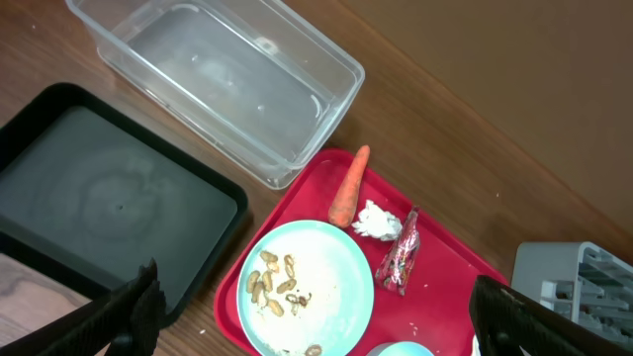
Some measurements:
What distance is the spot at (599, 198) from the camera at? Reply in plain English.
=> About 654 millimeters from the camera.
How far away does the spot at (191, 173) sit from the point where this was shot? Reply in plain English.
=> Close to 428 millimeters.
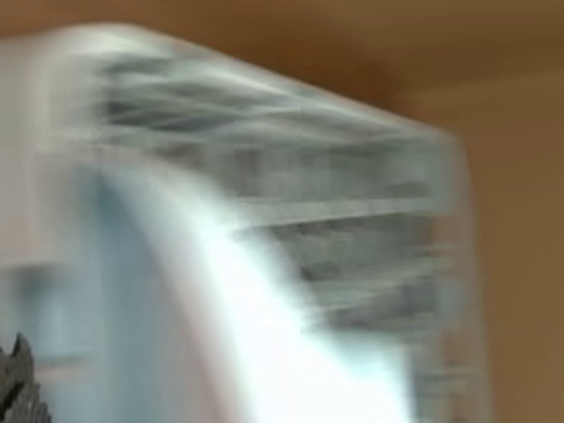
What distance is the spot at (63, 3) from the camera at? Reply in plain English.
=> About 356 millimeters from the camera.
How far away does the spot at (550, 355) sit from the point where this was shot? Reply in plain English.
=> Close to 686 millimeters.
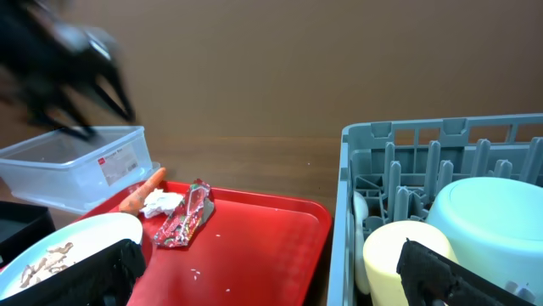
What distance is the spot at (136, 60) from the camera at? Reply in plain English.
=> About 759 millimeters from the camera.
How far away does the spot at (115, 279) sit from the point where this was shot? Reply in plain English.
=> Close to 82 millimeters.
